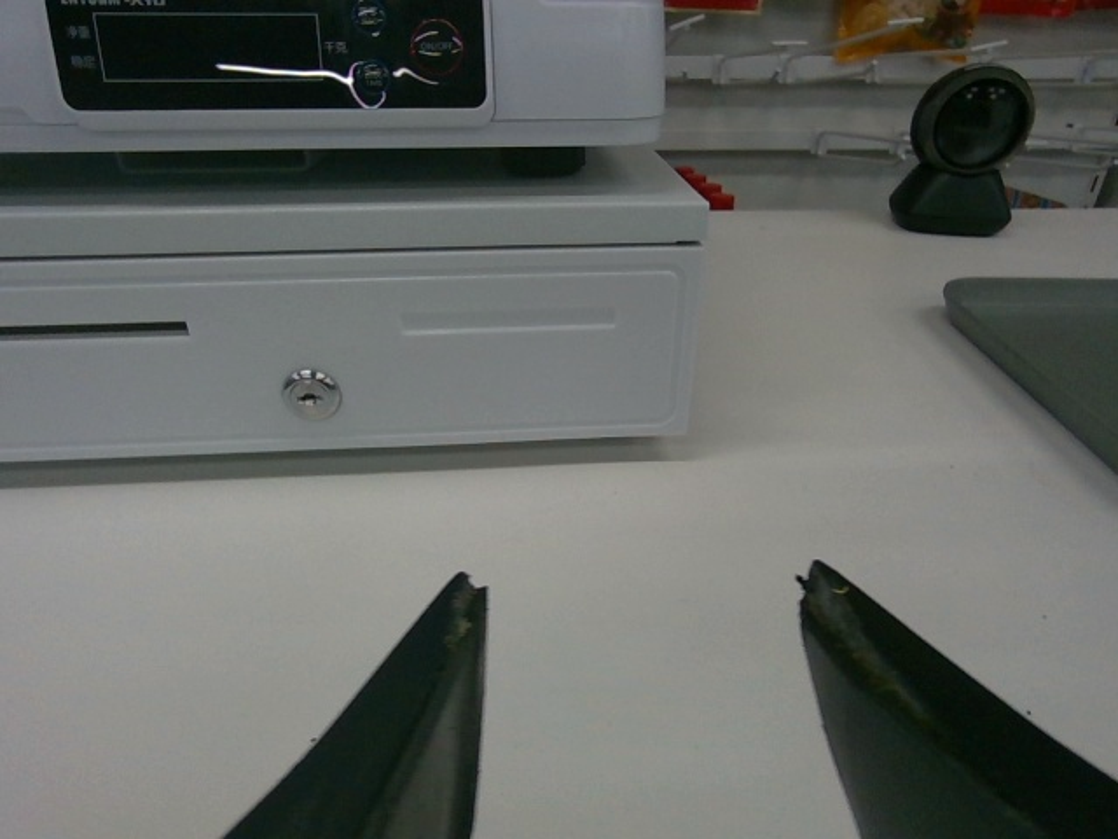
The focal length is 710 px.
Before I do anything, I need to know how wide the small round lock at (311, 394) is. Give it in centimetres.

2.2 cm wide.

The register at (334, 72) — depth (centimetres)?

It's roughly 23.0 cm from the lens.

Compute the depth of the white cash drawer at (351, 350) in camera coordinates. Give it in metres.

Around 0.269 m.

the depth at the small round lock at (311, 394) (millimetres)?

The depth is 274 mm.

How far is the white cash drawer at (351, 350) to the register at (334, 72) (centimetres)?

Close to 9.5 cm.

